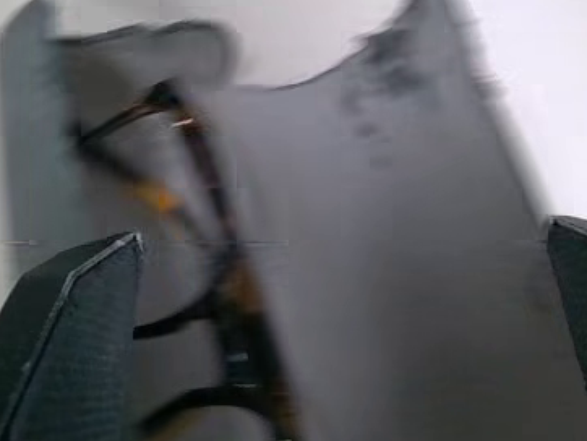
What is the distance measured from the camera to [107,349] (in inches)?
3.18

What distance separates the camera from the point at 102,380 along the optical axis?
0.255ft

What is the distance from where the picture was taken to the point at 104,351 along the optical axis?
3.12 inches

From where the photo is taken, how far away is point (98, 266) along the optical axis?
0.265ft

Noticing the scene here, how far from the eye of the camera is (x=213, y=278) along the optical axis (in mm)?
139

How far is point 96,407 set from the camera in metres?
0.07

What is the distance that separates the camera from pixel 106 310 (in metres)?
0.08

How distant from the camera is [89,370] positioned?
0.242 feet

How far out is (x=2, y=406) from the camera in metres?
0.06
